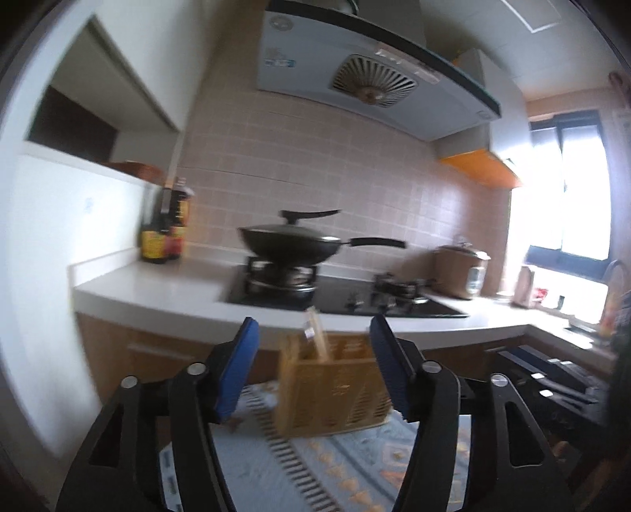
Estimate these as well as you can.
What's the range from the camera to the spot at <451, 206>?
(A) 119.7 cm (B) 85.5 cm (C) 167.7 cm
(A) 119.7 cm
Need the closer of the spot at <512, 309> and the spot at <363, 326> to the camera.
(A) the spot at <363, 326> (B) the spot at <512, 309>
(A) the spot at <363, 326>
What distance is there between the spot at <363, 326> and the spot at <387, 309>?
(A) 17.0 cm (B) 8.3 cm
(A) 17.0 cm
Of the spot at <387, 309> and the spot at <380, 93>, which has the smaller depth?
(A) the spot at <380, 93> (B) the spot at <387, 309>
(B) the spot at <387, 309>
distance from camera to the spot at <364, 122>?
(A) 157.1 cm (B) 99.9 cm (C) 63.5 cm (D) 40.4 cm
(B) 99.9 cm
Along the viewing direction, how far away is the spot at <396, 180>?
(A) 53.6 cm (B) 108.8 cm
(B) 108.8 cm
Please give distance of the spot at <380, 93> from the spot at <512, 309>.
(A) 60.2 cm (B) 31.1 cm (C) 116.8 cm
(C) 116.8 cm
